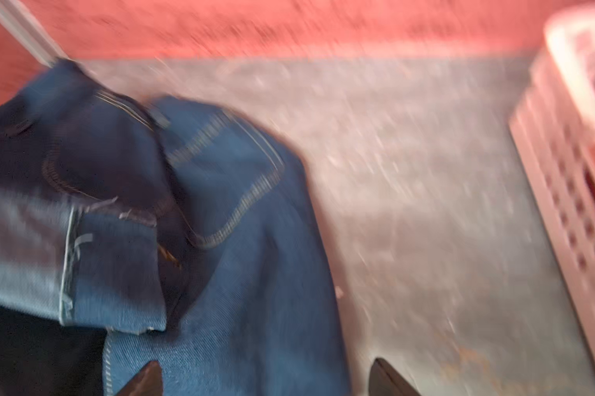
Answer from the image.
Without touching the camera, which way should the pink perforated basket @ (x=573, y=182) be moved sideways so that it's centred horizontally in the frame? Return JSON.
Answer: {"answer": "left"}
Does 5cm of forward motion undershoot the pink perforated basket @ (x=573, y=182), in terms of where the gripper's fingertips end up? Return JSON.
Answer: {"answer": true}
